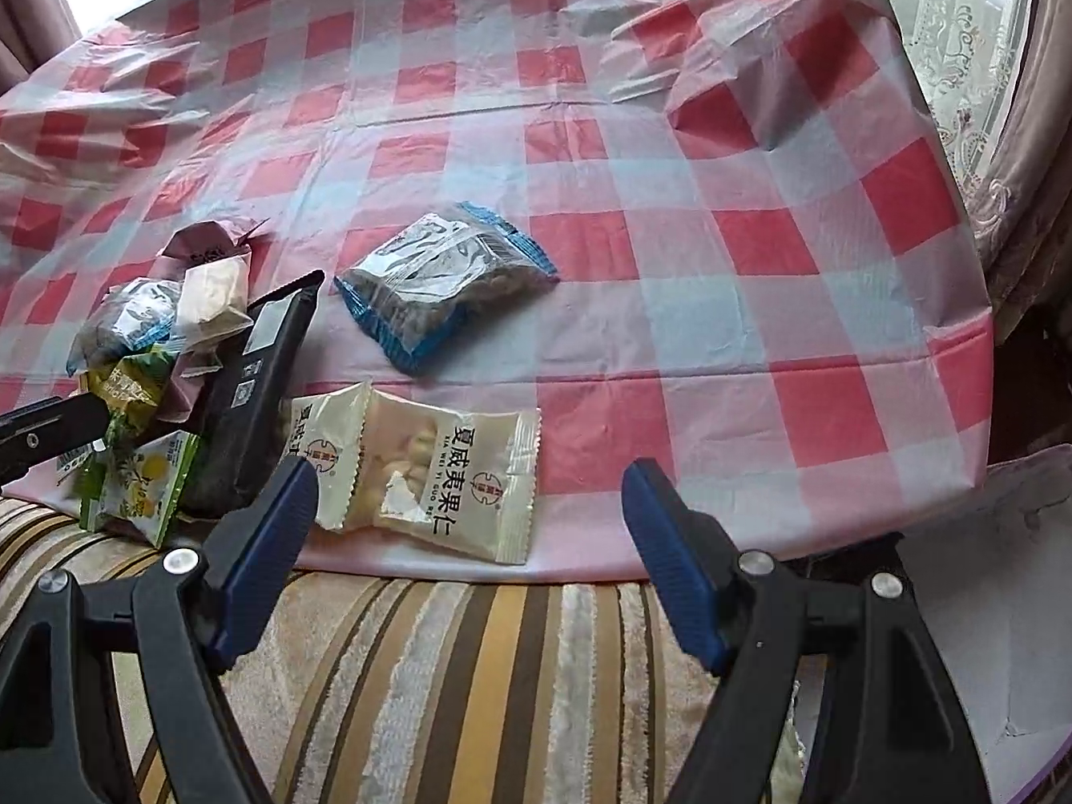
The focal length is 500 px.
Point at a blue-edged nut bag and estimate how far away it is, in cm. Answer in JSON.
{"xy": [461, 259], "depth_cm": 23.6}
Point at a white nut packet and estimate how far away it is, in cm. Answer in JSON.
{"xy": [443, 476], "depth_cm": 18.1}
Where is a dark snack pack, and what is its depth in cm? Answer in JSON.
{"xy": [238, 407], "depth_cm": 19.9}
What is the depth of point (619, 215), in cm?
27.4
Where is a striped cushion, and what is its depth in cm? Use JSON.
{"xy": [509, 725], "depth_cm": 9.8}
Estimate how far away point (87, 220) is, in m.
0.398
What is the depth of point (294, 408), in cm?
20.1
